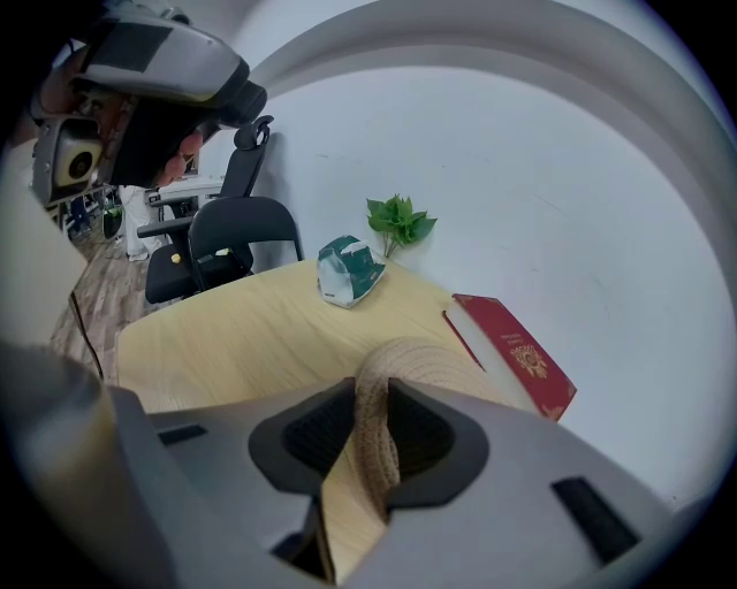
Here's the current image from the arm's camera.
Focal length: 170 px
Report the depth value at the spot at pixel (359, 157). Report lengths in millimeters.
480 mm
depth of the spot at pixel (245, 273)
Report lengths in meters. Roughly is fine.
0.87 m
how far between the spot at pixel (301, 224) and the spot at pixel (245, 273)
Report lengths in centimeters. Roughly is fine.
46 cm
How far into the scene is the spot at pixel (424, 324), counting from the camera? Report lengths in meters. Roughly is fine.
0.32 m
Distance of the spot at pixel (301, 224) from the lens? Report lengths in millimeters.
750 mm
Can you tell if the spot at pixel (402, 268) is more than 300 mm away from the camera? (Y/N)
Y
